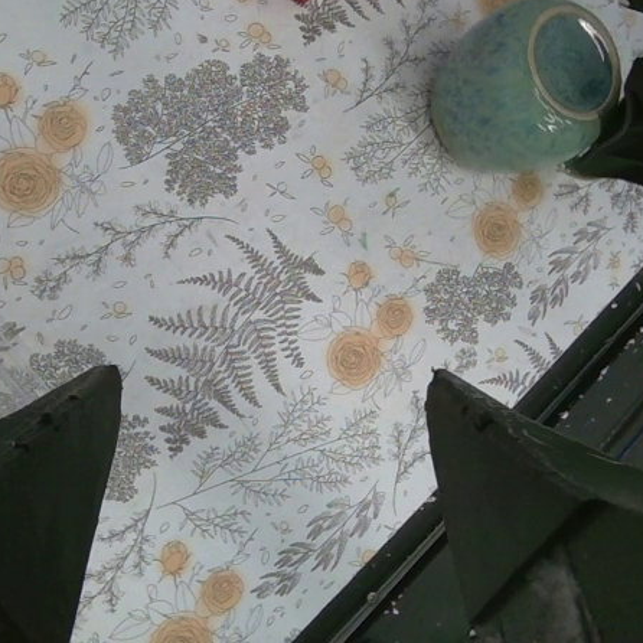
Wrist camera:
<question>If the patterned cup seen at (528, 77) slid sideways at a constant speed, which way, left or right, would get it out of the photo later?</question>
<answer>Left</answer>
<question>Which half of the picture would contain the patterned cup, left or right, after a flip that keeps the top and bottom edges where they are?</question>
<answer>Left</answer>
